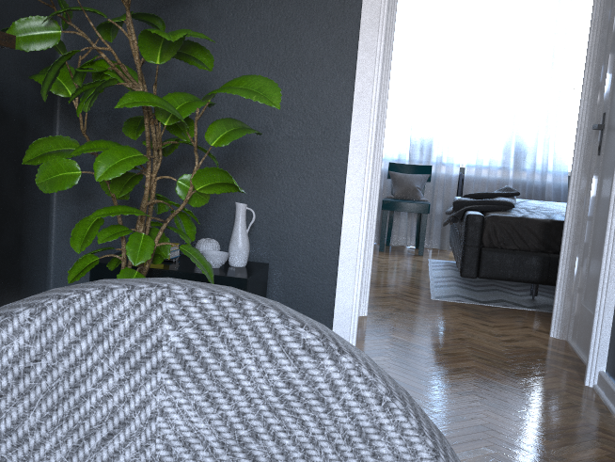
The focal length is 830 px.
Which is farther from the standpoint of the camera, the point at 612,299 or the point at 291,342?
the point at 612,299

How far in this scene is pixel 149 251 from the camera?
2558 mm

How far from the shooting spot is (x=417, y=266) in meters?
6.82

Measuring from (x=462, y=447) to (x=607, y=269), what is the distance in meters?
1.23

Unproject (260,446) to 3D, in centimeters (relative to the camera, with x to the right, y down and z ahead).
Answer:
(-3, 15, 58)

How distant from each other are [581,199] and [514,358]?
0.98 m

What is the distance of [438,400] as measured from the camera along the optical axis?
317 centimetres

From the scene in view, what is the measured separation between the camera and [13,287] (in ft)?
11.5

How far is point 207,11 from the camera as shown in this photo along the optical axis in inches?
144

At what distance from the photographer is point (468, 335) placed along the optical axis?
438 cm

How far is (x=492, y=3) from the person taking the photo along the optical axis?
25.9 feet

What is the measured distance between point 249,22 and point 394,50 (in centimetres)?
458

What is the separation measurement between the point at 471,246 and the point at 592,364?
1818mm

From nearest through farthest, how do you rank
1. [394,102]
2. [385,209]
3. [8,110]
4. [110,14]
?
1. [8,110]
2. [110,14]
3. [385,209]
4. [394,102]

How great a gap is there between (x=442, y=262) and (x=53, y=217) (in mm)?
4075

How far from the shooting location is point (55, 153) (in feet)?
9.58

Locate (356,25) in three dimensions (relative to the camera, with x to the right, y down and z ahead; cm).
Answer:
(21, -86, 359)

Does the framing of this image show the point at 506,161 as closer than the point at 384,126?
No

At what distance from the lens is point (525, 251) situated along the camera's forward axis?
17.5ft

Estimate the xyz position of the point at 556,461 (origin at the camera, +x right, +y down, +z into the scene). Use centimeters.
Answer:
(77, 72, 264)

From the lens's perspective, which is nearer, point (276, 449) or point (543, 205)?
point (276, 449)

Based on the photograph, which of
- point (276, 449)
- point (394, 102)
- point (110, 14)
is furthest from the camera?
point (394, 102)

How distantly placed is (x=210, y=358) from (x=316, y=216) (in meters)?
3.10
